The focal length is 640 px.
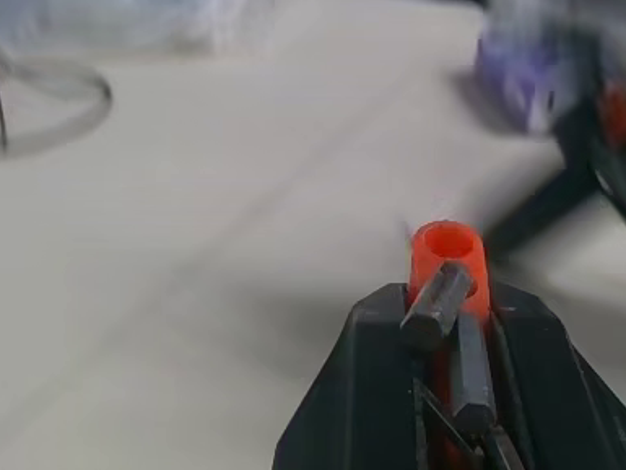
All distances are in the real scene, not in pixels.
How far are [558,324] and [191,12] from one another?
1.846 ft

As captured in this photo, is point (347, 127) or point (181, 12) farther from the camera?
point (181, 12)

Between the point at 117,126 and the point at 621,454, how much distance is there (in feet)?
1.496

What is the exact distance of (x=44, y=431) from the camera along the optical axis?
0.254 meters

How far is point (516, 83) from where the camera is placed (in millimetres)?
448

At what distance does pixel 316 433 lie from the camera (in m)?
0.064

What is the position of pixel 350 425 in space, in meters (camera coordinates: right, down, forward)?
(0.004, 0.019, 0.062)

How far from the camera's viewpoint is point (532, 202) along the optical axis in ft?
0.878

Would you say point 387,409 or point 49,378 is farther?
point 49,378

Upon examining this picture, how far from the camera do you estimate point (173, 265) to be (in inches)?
13.28

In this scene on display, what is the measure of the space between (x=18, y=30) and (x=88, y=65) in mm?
106

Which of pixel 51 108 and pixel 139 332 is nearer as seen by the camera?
pixel 139 332

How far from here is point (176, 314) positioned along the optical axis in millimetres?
307

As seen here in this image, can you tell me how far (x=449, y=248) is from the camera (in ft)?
0.279

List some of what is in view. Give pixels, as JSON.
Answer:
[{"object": "red-orange plastic holder", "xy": [444, 256]}]

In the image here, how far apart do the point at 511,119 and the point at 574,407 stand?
438mm

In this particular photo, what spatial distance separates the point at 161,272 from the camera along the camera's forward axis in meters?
0.334

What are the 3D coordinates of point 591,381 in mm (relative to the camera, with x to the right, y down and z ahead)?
(31, 16, 68)
